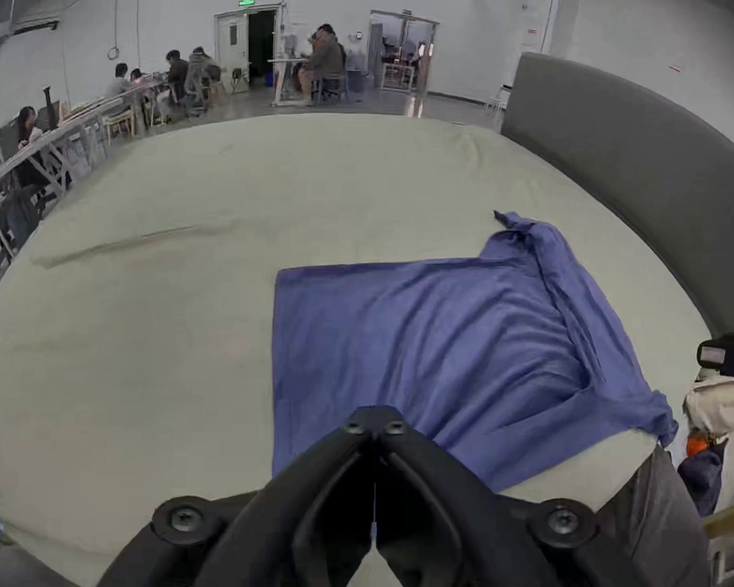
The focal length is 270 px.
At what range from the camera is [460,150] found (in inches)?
32.57

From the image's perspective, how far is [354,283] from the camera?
35.9 centimetres

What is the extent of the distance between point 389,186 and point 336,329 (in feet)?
1.27

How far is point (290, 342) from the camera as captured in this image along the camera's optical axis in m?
0.29

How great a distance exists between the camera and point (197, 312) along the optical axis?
0.31 meters

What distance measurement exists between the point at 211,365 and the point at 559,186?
1.08 meters

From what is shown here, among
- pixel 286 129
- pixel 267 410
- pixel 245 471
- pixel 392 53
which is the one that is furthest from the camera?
pixel 392 53

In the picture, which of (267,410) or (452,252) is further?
(452,252)

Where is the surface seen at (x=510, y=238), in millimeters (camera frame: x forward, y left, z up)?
(462, -269, 104)

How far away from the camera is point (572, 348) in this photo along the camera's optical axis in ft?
1.00

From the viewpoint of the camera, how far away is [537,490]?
0.20 metres

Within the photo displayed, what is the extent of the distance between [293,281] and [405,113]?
4.37m

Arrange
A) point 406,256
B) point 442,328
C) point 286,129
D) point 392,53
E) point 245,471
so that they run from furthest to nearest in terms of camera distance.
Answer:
point 392,53, point 286,129, point 406,256, point 442,328, point 245,471

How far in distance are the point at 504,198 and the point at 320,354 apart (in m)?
0.59

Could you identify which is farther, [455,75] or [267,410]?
[455,75]

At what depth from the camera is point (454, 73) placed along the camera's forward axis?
5.45 m

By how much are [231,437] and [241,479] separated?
0.04 metres

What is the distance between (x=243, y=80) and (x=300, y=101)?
2.92 m

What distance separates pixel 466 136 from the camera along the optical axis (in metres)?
1.00

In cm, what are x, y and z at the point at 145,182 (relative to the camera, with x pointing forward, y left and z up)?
(54.3, 60.5, 29.8)

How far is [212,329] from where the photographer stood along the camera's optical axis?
0.29 meters

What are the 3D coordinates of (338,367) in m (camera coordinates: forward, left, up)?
(0.280, 0.030, -0.078)

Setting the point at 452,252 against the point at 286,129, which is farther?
the point at 286,129
